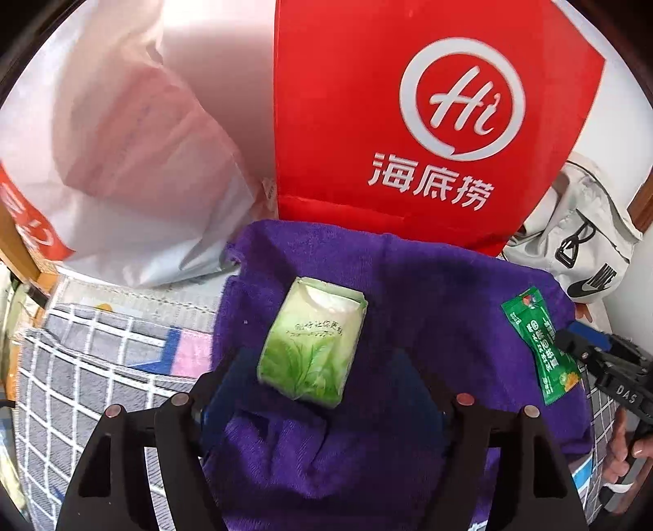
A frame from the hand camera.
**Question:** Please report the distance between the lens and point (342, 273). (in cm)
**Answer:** 19.5 centimeters.

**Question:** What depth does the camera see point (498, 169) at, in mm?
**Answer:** 124 millimeters.

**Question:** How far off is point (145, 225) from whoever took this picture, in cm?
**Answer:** 12.3 centimeters.

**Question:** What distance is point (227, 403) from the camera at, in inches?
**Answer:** 3.2 inches.

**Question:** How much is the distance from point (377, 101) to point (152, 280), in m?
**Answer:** 0.183 meters.

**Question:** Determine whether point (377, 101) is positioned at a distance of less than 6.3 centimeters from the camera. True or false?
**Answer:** False.

